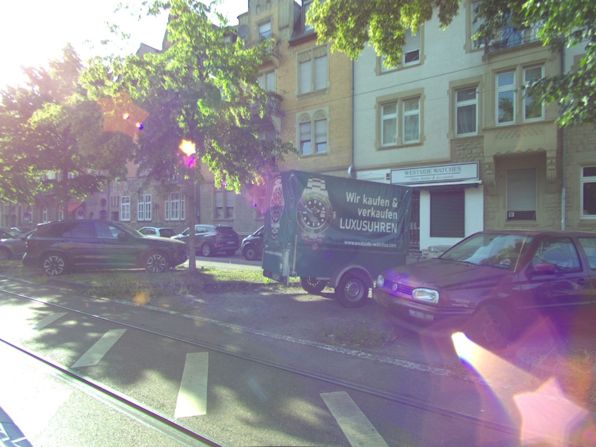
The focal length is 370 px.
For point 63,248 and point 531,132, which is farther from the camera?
point 531,132

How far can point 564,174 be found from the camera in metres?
14.1

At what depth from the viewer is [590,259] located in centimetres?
482

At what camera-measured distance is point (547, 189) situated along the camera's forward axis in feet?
47.6

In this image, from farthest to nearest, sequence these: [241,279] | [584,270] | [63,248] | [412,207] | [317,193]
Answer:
1. [63,248]
2. [241,279]
3. [412,207]
4. [317,193]
5. [584,270]

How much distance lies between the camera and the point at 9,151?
37.7ft

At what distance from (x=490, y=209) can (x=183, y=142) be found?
42.2 ft

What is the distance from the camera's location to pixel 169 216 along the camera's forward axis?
2720 centimetres

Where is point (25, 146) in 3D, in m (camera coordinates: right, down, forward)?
(-8.73, -2.38, 11.55)

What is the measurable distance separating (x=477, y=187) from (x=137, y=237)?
43.2 ft

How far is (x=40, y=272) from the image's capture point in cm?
1135

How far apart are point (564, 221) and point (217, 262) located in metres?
13.8

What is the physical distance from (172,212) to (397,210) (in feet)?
75.9

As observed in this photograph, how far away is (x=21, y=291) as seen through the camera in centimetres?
861

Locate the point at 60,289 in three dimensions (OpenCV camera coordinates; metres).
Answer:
(-5.68, 1.52, 8.67)

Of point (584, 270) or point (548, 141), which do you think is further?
point (548, 141)

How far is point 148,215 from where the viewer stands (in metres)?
29.1

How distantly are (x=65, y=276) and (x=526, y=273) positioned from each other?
10416mm

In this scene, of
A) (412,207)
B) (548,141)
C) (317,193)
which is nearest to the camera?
(317,193)

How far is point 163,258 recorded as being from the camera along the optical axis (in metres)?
11.2

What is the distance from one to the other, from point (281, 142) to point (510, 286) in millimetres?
5934

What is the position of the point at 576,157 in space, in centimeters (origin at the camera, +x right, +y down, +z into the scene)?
(1020, -238, 1406)
